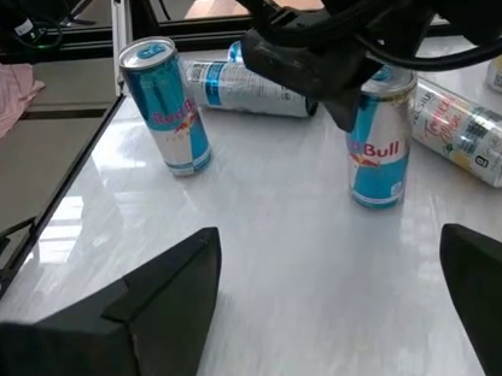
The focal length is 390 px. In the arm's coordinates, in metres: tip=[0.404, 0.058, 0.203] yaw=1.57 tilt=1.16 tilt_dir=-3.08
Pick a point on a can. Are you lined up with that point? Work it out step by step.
Can: pixel (379, 136)
Where the gripper would land if lowered vertically: below the image
Gap right in the image ≈ 0.041 m
Gap up in the image ≈ 0.168 m
Image right, in the arm's axes = (cos(yaw), sin(yaw)) = (cos(1.57), sin(1.57)) = (0.001, 1.000)
Image up, in the arm's axes = (-sin(yaw), cos(yaw)) = (-1.000, 0.001)
Move = gap right × image right + gap up × image up = 0.041 × (0.001, 1.000) + 0.168 × (-1.000, 0.001) = (-0.168, 0.041) m
Target = tip + move = (0.404, 0.058) + (-0.168, 0.041) = (0.236, 0.099) m
Distance to move = √((-0.168)² + 0.041²) = 0.173 m
Lined up (within 0.02 m)? 0.173 ≥ 0.02, so no
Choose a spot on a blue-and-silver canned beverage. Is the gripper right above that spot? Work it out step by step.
Blue-and-silver canned beverage: pixel (151, 71)
Where the gripper would land if lowered vertically: below the image
Gap right in the image ≈ -0.141 m
Gap up in the image ≈ 0.235 m
Image right, in the arm's axes = (cos(yaw), sin(yaw)) = (cos(1.57), sin(1.57)) = (0.001, 1.000)
Image up, in the arm's axes = (-sin(yaw), cos(yaw)) = (-1.000, 0.001)
Move = gap right × image right + gap up × image up = -0.141 × (0.001, 1.000) + 0.235 × (-1.000, 0.001) = (-0.235, -0.141) m
Target = tip + move = (0.404, 0.058) + (-0.235, -0.141) = (0.169, -0.083) m
Distance to move = √((-0.235)² + (-0.141)²) = 0.274 m
Lined up (within 0.02 m)? 0.274 ≥ 0.02, so no
